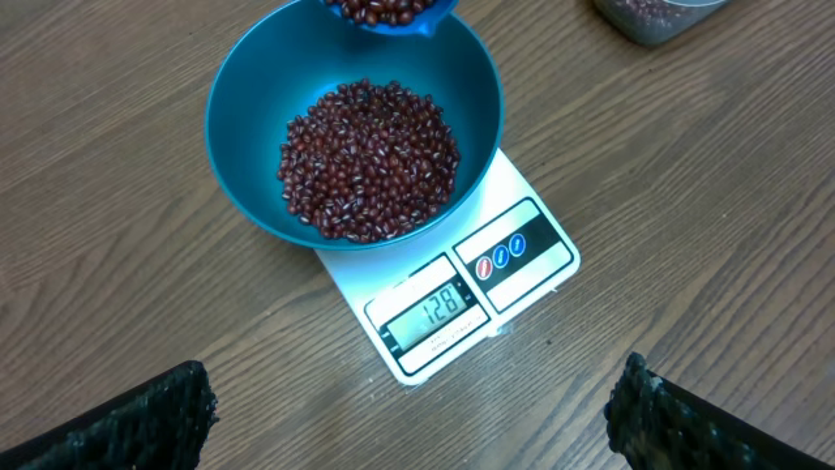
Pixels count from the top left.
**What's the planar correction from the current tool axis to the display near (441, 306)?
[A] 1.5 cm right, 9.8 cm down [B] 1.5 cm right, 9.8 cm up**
[A]

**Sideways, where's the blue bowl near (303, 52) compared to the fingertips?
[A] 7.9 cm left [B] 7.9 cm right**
[A]

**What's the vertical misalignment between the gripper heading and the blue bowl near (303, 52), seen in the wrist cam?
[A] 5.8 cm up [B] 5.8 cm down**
[A]

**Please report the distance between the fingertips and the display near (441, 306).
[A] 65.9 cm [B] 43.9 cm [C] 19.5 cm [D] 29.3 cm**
[C]

